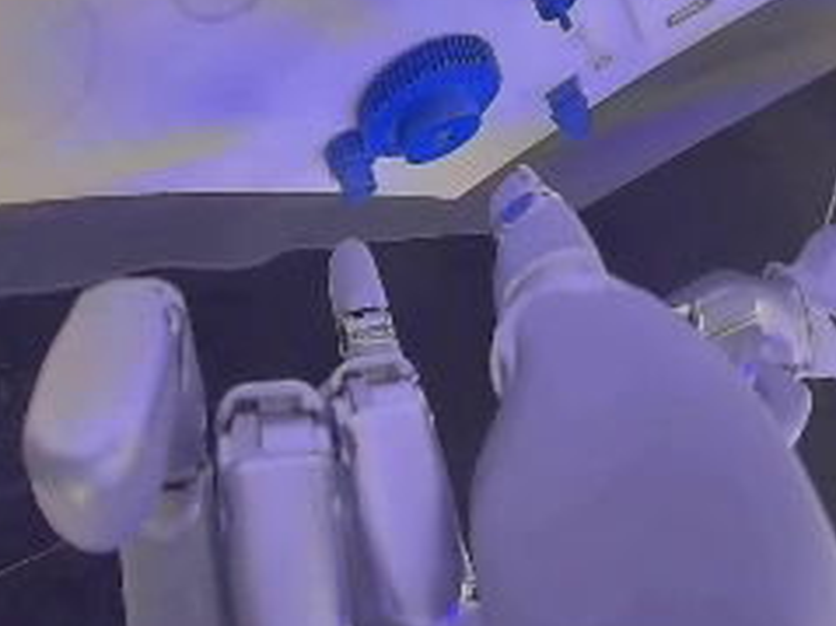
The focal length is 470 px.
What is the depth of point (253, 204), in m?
0.212
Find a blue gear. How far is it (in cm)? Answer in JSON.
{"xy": [431, 99], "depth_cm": 16.5}
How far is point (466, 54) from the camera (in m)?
0.160
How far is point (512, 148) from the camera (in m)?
0.316
